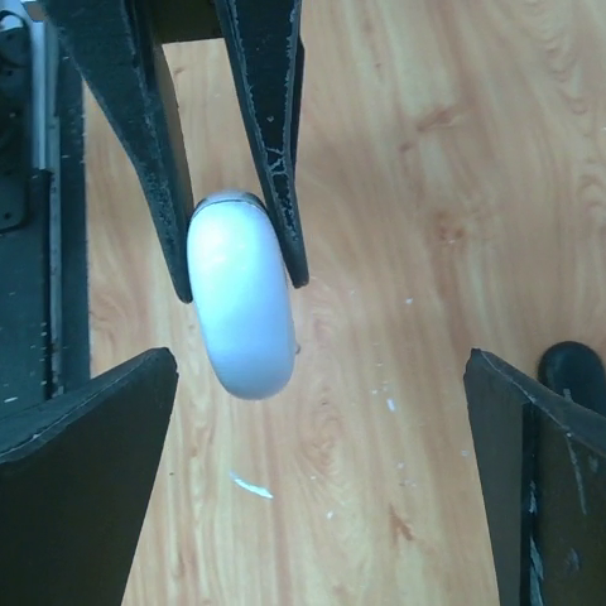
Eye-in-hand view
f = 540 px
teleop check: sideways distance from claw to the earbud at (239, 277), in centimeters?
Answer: 1.6 cm to the left
